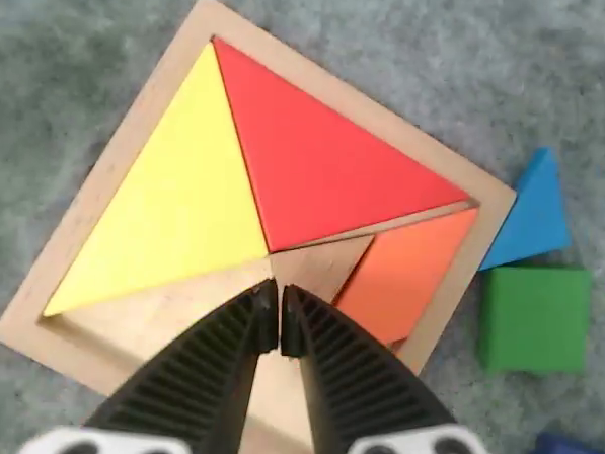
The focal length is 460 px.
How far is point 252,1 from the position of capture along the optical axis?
0.507ft

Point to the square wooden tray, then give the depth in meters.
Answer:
(135, 124), 0.143 meters

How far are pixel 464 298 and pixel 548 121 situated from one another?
7.1cm

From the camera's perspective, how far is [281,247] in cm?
14.8

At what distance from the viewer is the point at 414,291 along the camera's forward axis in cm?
15.5

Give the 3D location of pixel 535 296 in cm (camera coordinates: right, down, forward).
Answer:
(8.0, 2.4, 16.0)

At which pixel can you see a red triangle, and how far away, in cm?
[316, 161], 14.9 cm

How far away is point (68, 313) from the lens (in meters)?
0.15

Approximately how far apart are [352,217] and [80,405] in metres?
0.11

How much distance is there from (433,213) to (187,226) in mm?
81

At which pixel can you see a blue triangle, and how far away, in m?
[534, 217], 0.160 m

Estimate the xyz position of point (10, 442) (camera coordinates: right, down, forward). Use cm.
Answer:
(-9.7, 7.1, 15.3)

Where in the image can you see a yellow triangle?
(175, 212)

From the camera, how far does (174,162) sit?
0.14 metres

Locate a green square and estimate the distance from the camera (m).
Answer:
(534, 318), 0.161 m

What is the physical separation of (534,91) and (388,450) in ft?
0.47

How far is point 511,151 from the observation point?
0.17m

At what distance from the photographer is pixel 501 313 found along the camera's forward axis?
0.524 feet

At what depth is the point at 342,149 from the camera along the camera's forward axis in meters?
0.15
